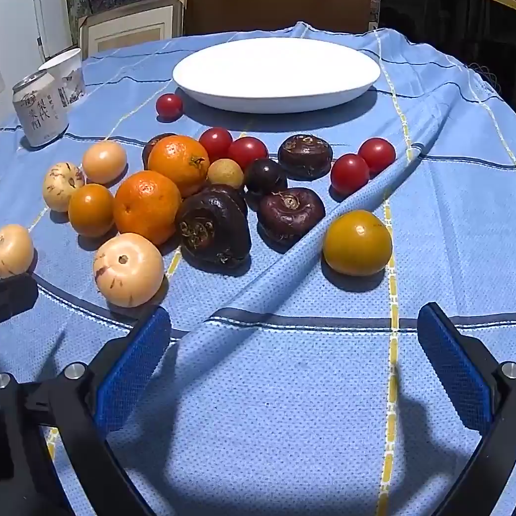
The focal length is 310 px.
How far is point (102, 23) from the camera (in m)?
1.06
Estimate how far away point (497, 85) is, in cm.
107.8
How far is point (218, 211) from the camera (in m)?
0.16
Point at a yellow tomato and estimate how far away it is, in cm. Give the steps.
Pixel: (358, 242)
Edge pixels: (323, 243), (391, 243)
Size in the image = 391 - 323 = 68 px
Real size ≈ 3.7 cm
Distance = focal length * real size / size in the image = 310 * 3.7 / 68 = 16.9 cm
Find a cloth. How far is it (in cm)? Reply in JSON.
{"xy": [293, 265], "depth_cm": 16.0}
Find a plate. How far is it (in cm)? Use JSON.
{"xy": [276, 74], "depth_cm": 38.2}
